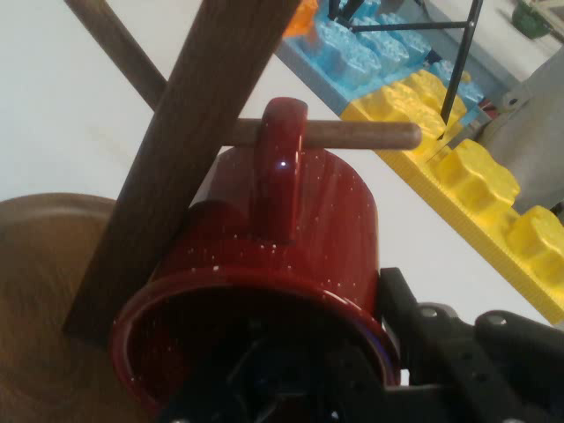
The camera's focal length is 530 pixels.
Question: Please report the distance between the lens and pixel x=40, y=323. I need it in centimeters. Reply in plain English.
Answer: In camera coordinates, pixel x=40, y=323 has a depth of 23.3 centimeters.

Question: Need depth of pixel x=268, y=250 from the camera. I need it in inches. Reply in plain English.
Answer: Pixel x=268, y=250 is at a depth of 5.6 inches.

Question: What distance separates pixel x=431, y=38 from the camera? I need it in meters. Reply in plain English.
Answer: Seen from the camera, pixel x=431, y=38 lies at a depth of 1.195 meters.

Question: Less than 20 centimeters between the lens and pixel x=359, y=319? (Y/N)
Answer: Y.

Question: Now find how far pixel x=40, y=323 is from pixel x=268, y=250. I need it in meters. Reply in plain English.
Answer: The straight-line distance between pixel x=268, y=250 and pixel x=40, y=323 is 0.141 meters.

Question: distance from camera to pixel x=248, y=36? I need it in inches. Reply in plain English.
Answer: The range from the camera to pixel x=248, y=36 is 5.1 inches.

